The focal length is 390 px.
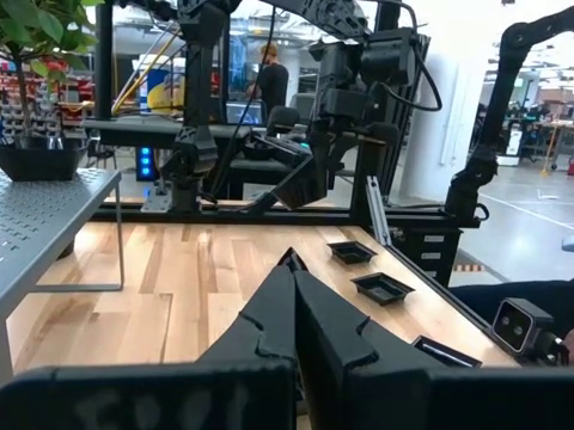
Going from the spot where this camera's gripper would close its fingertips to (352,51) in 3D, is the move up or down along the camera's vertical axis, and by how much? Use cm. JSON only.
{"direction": "up", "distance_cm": 24.4}

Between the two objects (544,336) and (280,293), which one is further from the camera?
(544,336)

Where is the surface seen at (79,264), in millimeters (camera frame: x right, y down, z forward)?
(-314, 75, 563)

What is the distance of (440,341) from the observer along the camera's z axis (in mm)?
465

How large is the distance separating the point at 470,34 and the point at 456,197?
3370 millimetres

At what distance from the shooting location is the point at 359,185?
82.4 centimetres

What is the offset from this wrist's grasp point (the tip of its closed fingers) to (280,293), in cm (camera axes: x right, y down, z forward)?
(-0.4, -0.2, -2.2)

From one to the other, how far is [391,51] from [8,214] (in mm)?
482

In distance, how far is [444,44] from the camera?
140.95 inches

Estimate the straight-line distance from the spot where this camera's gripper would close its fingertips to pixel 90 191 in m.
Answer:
0.323

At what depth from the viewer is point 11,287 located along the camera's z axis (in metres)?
0.188

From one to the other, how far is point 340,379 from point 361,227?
776mm

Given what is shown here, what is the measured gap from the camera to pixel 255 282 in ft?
1.842

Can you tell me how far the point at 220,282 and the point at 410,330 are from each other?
26.1cm

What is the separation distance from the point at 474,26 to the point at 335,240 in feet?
11.805

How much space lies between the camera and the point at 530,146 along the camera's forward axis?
13.407 feet

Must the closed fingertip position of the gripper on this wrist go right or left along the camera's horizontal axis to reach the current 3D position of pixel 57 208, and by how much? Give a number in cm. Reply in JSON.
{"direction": "left", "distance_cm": 19.5}

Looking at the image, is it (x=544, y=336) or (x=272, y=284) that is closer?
(x=272, y=284)

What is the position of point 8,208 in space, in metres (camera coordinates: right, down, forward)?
(-0.229, -0.005, 0.302)

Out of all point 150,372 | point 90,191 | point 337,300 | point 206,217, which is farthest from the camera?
point 206,217

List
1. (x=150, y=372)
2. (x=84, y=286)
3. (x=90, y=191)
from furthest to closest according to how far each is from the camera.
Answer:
(x=84, y=286)
(x=90, y=191)
(x=150, y=372)

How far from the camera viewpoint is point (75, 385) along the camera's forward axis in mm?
34

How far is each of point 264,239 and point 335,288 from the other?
0.194 metres

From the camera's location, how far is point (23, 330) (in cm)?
41.1

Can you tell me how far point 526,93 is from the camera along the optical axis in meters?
4.040

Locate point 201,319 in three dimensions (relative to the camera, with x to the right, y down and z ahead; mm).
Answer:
(-105, 128, 466)

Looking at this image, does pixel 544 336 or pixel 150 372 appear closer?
pixel 150 372
